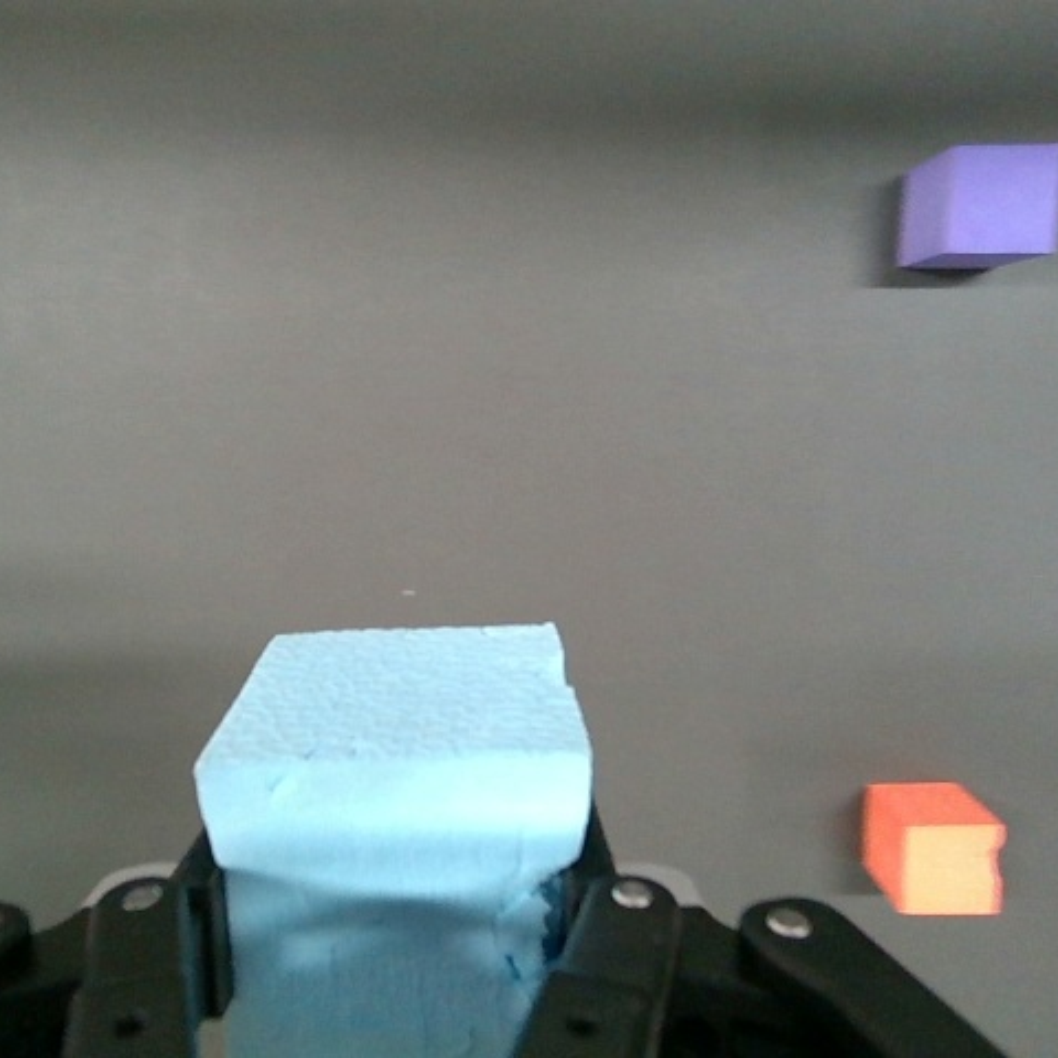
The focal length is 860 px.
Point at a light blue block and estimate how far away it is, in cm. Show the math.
Location: (391, 776)
Edge pixels: (212, 841), (580, 841)
Size in the image = 580 − 212 = 368 px
Real size ≈ 5.6 cm
Depth = focal length × real size ÷ size in the image = 860 × 5.6 ÷ 368 = 13.1 cm
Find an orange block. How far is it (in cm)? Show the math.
Location: (935, 838)
Edge pixels: (934, 783), (934, 913)
Size in the image = 913 − 783 = 130 px
Real size ≈ 8.4 cm
Depth = focal length × real size ÷ size in the image = 860 × 8.4 ÷ 130 = 55.6 cm
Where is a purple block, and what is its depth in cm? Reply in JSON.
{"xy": [984, 199], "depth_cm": 48.0}
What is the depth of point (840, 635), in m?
0.58
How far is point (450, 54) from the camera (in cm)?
54.2
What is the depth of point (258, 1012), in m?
0.13
